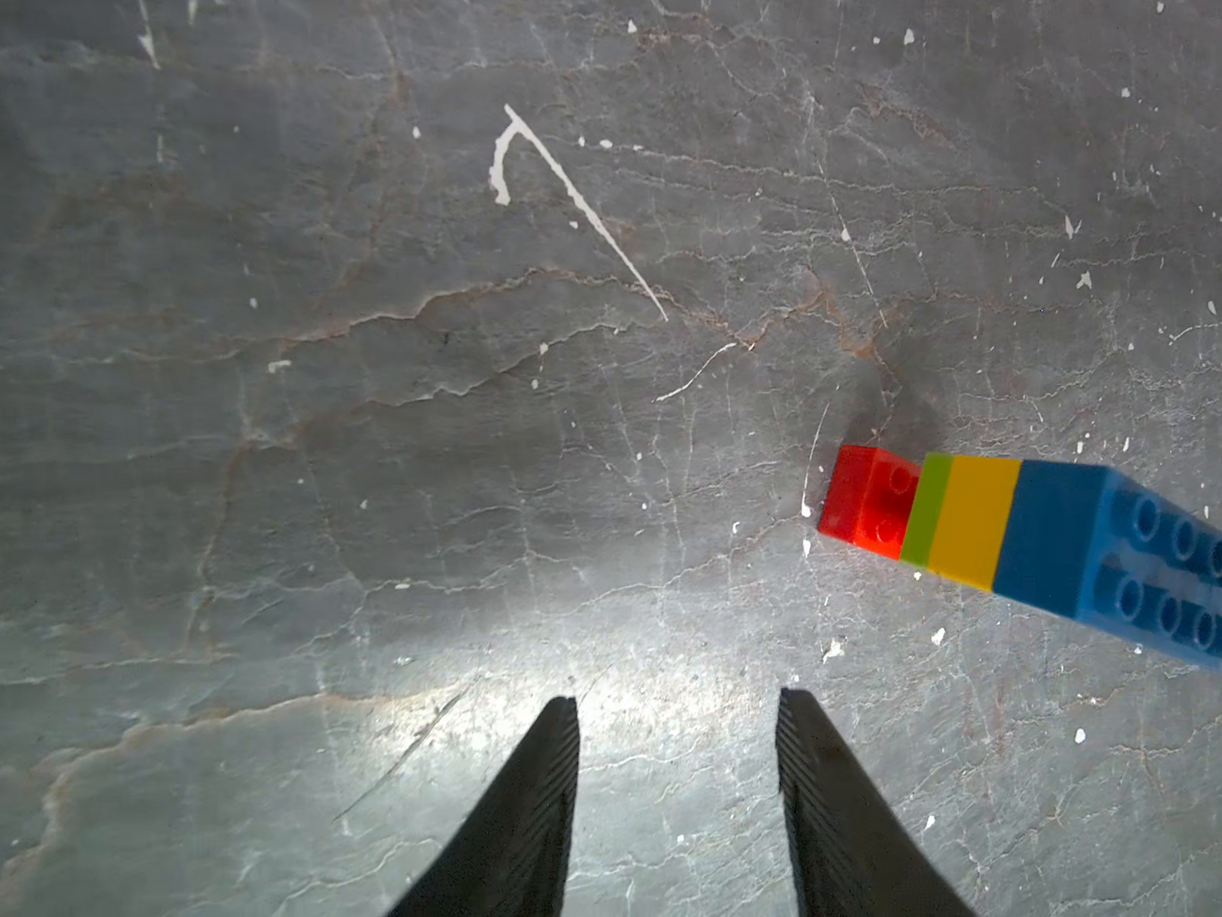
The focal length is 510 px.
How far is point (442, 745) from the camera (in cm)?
14.1
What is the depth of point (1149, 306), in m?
0.258
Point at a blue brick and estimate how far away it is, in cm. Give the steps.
Position in the image: (1157, 587)
Edge pixels: (1106, 632), (1155, 494)
Span in pixels = √((1155 - 1106)² + (632 - 494)²) = 146 px
True span ≈ 3.3 cm
Distance = focal length × true span / span in pixels = 510 × 3.3 / 146 = 11.5 cm
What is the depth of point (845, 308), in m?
0.187
